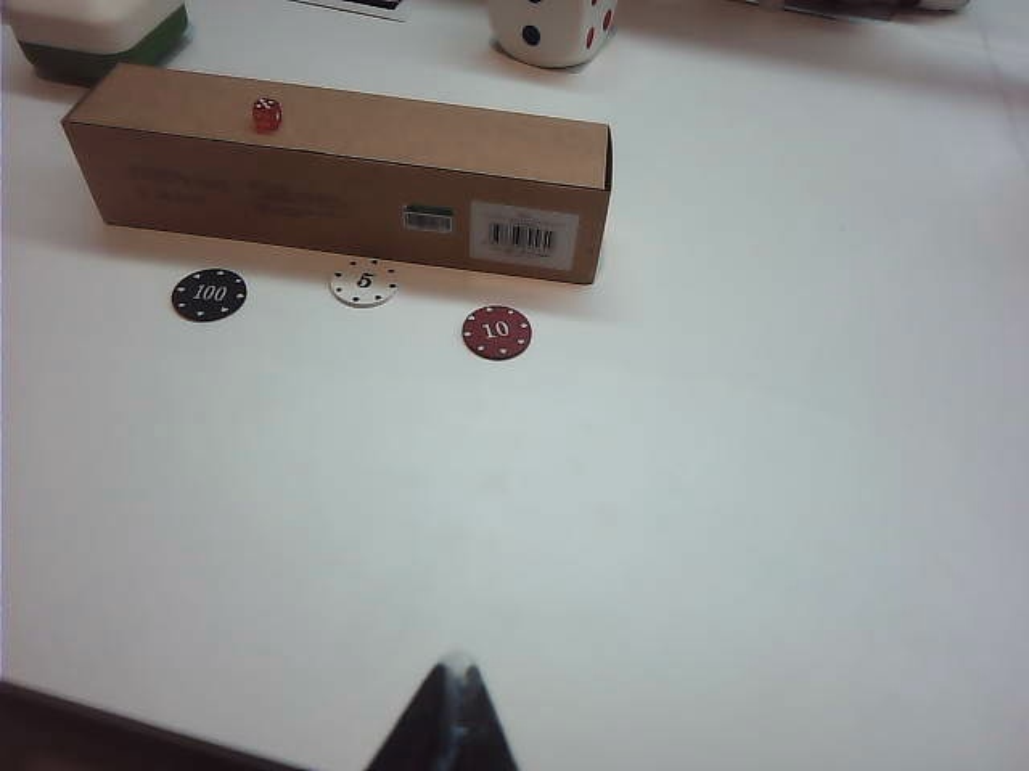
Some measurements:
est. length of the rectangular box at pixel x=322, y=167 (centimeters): 29.2
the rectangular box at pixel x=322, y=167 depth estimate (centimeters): 39.2
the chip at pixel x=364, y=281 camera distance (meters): 0.420
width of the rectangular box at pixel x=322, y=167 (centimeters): 9.1
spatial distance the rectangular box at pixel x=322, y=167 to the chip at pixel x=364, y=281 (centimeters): 6.5
